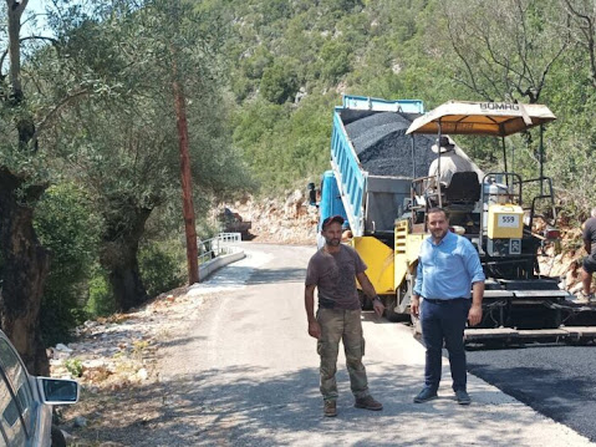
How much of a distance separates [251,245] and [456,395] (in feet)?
109

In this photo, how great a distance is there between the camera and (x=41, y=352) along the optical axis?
7.35m

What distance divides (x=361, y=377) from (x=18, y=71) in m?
4.44

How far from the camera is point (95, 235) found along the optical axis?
1642cm

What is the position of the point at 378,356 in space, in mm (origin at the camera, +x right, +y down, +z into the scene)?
(962, 1583, 8408)

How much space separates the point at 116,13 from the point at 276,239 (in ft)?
119

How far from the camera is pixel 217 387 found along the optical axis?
752 centimetres

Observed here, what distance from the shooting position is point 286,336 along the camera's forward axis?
402 inches

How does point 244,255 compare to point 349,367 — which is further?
point 244,255

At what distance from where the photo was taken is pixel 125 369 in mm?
9176

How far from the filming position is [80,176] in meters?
17.3

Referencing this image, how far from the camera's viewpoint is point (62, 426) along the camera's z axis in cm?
643

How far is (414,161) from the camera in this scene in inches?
411

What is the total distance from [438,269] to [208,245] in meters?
26.2

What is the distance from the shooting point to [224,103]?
22880mm

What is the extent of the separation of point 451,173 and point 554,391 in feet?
13.4

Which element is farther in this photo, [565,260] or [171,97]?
[565,260]

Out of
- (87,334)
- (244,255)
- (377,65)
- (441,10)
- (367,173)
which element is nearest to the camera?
(367,173)

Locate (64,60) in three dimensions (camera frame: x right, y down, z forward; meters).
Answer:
(-2.37, -1.65, 7.32)

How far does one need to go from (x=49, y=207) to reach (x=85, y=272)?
4.07 meters

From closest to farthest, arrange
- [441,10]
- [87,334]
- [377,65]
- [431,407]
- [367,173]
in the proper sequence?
[431,407] → [367,173] → [87,334] → [441,10] → [377,65]

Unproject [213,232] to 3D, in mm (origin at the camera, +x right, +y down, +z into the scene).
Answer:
(-4556, 470, 38620)

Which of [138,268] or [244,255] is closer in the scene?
[138,268]
